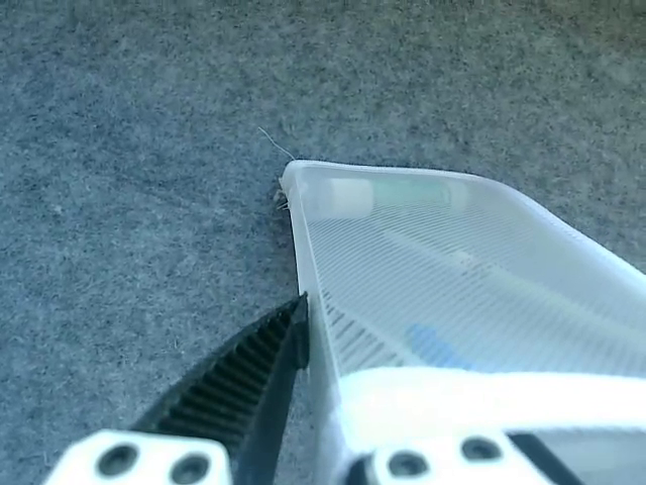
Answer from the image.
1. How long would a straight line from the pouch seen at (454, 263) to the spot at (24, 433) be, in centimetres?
approx. 23.3 cm
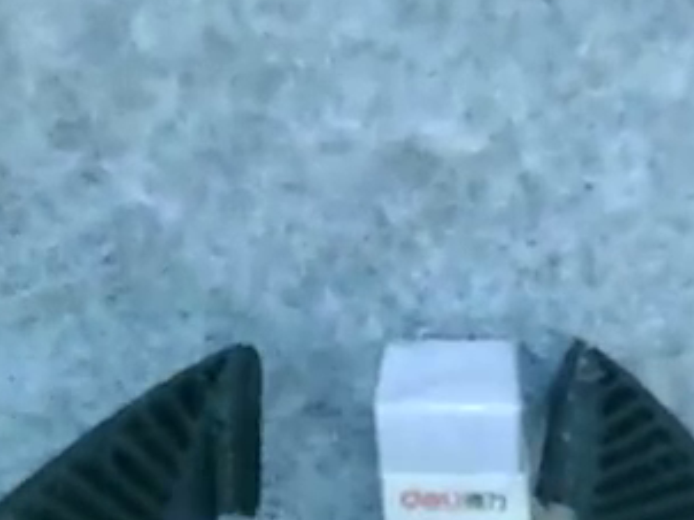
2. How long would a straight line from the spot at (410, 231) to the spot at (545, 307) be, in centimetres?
approx. 1.8 cm
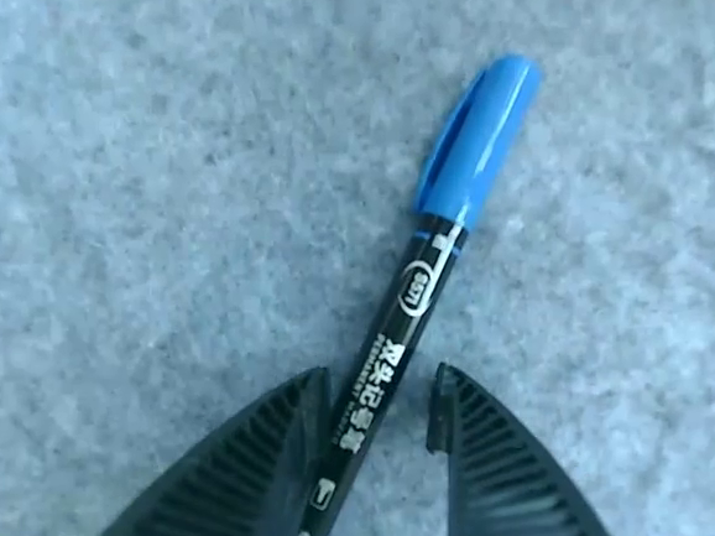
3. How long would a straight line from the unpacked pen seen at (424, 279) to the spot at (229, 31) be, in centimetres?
approx. 8.3 cm
